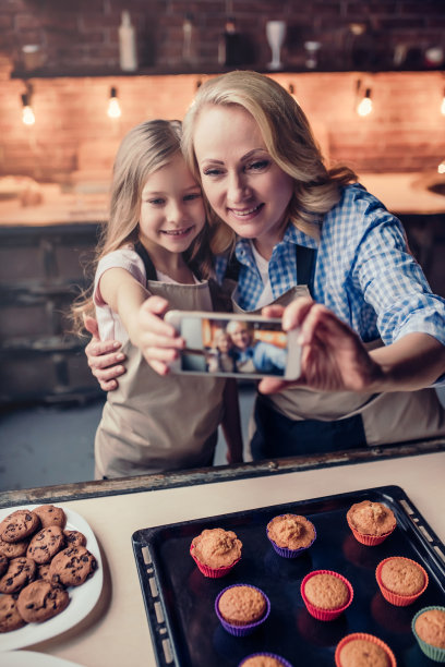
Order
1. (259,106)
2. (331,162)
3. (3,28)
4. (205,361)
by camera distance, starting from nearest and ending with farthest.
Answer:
1. (205,361)
2. (259,106)
3. (331,162)
4. (3,28)

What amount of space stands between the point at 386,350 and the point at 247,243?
463mm

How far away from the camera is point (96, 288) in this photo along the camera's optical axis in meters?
1.14

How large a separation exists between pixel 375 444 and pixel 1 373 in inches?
71.2

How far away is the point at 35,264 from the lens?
2.44 metres

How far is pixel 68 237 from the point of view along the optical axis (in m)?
2.37

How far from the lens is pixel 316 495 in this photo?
103 centimetres

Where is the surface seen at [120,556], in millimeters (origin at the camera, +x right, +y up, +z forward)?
(-175, -382, 892)

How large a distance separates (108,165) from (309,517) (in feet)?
8.55

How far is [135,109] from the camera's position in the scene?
9.59 ft

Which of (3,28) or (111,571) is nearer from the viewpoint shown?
(111,571)

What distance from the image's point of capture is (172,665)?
713mm

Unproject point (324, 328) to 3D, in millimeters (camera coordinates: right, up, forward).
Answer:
(144, 7, 734)

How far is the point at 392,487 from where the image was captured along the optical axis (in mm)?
1025

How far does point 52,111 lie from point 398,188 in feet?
6.32

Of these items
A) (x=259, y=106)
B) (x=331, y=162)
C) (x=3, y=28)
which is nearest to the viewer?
(x=259, y=106)

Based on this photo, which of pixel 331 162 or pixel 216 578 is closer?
pixel 216 578

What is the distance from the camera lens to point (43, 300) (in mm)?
2459

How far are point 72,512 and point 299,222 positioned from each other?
29.1 inches

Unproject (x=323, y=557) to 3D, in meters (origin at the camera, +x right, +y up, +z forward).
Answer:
(0.17, -0.38, 0.89)

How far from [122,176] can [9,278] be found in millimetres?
1548

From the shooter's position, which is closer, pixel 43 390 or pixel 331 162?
pixel 331 162

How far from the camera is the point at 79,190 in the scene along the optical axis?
2.74m
